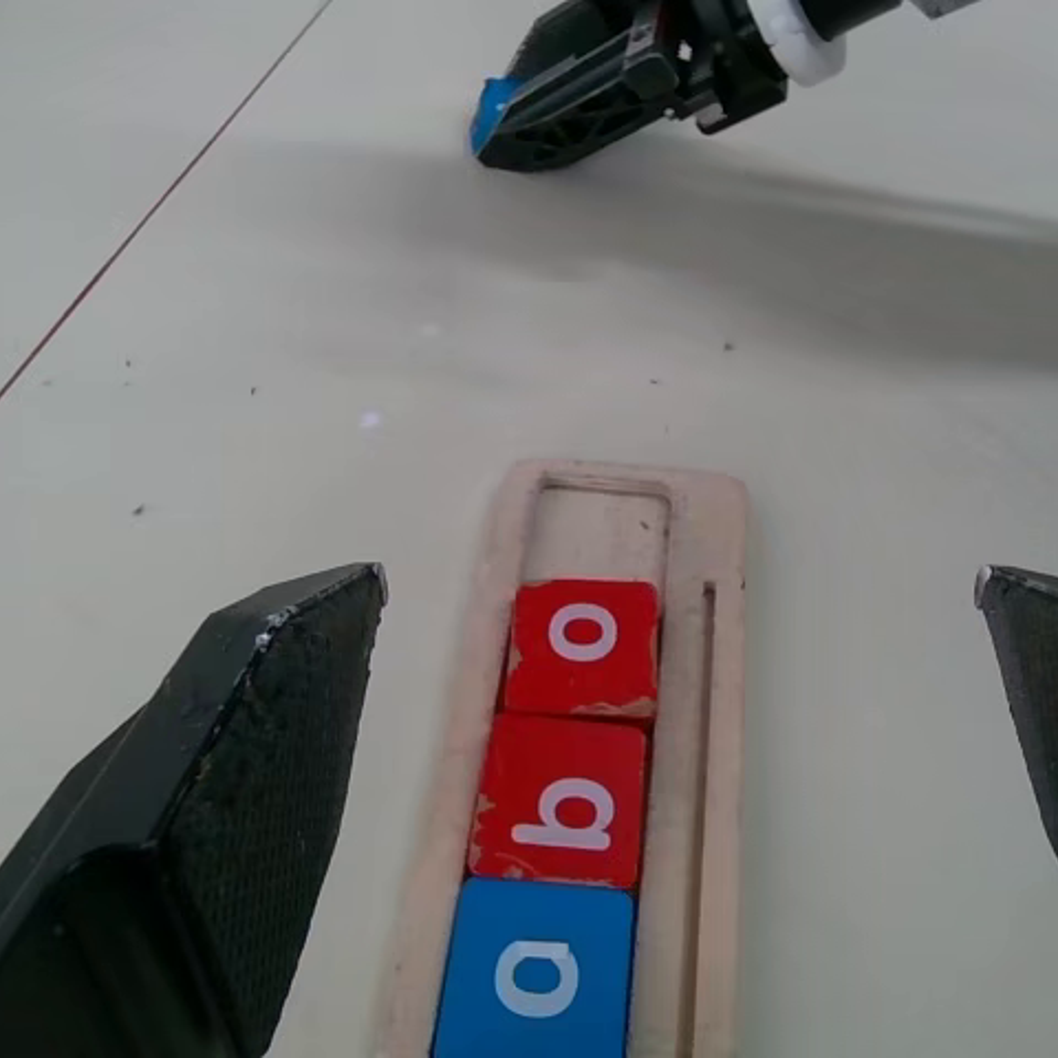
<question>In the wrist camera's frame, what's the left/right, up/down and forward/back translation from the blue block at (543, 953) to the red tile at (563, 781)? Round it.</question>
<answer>Right 0 inches / up 1 inch / forward 1 inch</answer>
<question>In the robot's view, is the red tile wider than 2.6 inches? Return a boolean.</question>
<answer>False</answer>
